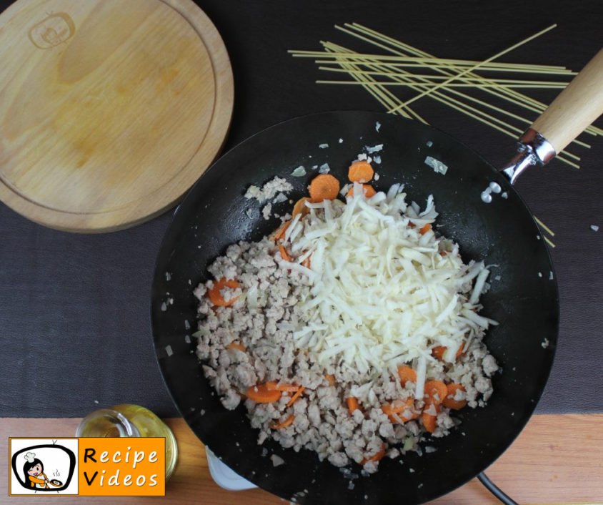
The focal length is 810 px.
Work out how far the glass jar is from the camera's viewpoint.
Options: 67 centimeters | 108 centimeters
67 centimeters
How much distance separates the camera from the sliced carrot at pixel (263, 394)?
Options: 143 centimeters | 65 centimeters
65 centimeters
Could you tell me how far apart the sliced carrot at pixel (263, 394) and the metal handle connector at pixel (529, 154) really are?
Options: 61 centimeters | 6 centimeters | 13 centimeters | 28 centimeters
28 centimeters
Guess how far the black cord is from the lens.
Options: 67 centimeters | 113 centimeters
67 centimeters
